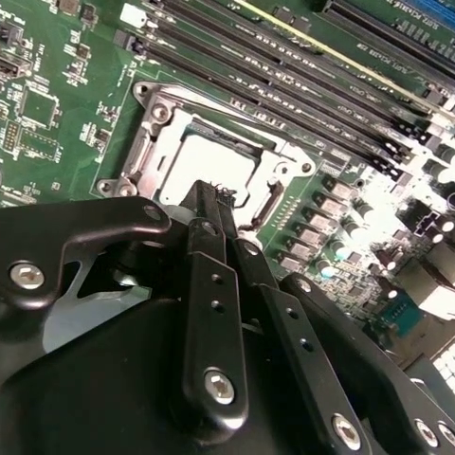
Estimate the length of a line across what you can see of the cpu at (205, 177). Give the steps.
Real span: about 4.2 cm
Edges: (172, 165), (247, 194)
Span in the image = sqrt((247 - 172)^2 + (194 - 165)^2) = 80 px
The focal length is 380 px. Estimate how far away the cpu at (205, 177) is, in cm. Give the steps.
Distance = focal length * real span / span in the image = 380 * 4.2 / 80 = 19.9 cm
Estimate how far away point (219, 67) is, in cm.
17.5
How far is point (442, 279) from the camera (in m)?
0.21
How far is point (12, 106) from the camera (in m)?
0.19
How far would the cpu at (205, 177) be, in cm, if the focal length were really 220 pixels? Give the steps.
Distance = focal length * real span / span in the image = 220 * 4.2 / 80 = 11.6 cm
